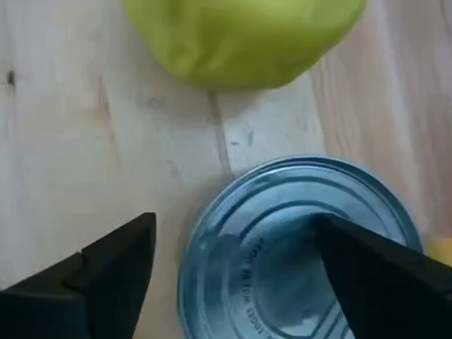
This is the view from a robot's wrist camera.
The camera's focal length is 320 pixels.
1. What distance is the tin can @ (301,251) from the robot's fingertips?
My estimate: 23 millimeters.
